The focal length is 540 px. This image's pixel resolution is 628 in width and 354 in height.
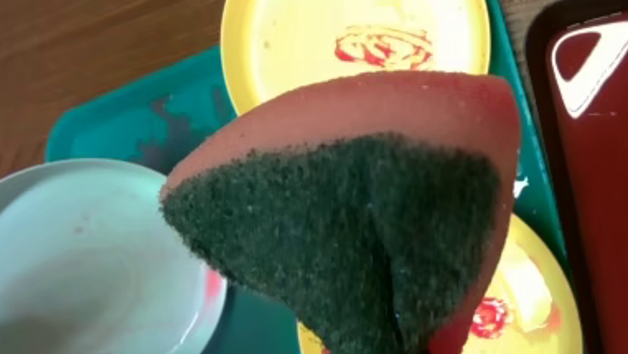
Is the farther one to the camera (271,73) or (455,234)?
(271,73)

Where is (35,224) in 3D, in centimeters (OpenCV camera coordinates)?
(-17.6, 3.0, 36.5)

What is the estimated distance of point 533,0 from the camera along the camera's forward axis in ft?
1.014

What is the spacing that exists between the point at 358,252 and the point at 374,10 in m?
0.293

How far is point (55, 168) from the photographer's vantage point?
1.173 feet

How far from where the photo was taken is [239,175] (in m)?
0.082

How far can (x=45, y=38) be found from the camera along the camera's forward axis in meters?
0.521

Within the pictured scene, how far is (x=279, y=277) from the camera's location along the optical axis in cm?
8.2

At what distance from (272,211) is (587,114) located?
27.4cm

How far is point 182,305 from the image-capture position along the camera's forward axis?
417 millimetres

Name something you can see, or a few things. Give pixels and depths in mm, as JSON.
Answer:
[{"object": "sponge", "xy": [353, 206], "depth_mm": 77}]

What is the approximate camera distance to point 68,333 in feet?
1.281

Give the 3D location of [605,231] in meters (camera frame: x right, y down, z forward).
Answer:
(0.171, 0.032, 0.295)

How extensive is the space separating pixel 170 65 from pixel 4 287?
200 mm

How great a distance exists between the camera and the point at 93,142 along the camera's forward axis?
495 millimetres

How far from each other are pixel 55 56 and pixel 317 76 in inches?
11.08

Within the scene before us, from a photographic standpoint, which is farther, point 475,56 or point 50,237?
point 50,237

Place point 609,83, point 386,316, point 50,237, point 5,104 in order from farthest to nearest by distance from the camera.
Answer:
1. point 5,104
2. point 50,237
3. point 609,83
4. point 386,316
